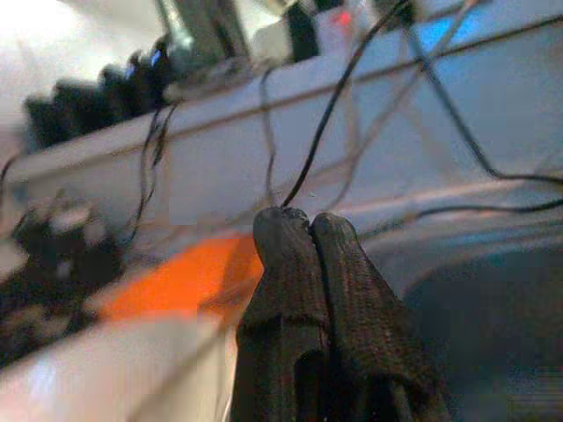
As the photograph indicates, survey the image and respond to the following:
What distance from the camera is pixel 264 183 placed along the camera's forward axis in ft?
1.589

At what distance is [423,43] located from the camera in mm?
375

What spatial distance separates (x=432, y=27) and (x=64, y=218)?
55.8 centimetres

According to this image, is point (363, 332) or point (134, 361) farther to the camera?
point (134, 361)

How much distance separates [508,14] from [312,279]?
0.423 m

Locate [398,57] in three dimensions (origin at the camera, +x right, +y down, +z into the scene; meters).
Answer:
(0.127, -0.174, 0.385)

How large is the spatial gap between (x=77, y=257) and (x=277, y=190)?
31.4 centimetres

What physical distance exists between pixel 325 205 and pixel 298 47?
9.19 inches

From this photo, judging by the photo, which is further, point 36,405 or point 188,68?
point 188,68

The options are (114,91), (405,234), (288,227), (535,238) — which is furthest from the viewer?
(114,91)

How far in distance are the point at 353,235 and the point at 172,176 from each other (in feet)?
1.577

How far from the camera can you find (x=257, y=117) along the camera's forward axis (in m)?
0.461

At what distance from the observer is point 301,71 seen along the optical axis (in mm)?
429

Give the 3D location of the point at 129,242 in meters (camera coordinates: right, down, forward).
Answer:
(-0.258, 0.047, 0.583)

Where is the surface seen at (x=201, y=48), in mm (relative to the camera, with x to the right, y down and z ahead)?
(-108, -218, 456)

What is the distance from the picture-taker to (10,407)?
7.23 inches

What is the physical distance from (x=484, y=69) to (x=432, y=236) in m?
0.194

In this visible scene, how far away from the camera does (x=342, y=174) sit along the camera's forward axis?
1.512 feet

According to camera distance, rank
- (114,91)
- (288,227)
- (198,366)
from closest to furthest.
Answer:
(288,227), (198,366), (114,91)

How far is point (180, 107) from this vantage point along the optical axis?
0.486m

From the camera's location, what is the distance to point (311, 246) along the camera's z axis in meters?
0.082

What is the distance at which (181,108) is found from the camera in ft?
1.594

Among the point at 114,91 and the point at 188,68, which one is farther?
the point at 114,91
